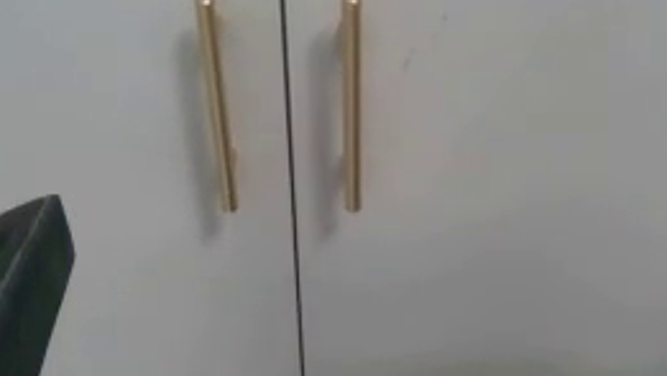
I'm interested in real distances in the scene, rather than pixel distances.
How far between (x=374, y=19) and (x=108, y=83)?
156 millimetres

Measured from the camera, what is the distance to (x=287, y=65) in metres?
0.480

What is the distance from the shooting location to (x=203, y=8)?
17.65 inches

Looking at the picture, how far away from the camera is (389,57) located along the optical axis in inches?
18.85

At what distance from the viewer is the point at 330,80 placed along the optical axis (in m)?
0.487

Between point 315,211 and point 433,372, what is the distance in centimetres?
18.5

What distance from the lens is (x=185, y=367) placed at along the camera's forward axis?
2.068ft

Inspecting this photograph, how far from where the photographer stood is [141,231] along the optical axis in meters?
0.550

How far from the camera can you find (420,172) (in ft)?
1.730

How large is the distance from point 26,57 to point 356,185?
0.664 feet

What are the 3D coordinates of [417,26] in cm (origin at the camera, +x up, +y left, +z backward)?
(8.8, -4.5, -46.8)

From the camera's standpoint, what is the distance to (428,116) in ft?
1.650

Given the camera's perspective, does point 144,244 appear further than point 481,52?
Yes

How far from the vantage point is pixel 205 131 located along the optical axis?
50.5 cm

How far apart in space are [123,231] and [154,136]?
80 millimetres

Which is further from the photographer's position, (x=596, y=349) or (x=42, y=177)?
(x=596, y=349)

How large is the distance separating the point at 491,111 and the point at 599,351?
9.53 inches

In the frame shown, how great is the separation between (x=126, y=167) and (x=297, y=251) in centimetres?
12.7

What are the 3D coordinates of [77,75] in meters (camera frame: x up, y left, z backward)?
(0.064, 0.147, -0.480)

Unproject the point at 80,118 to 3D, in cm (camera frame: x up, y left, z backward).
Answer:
(4.1, 15.1, -49.8)

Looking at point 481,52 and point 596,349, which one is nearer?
point 481,52
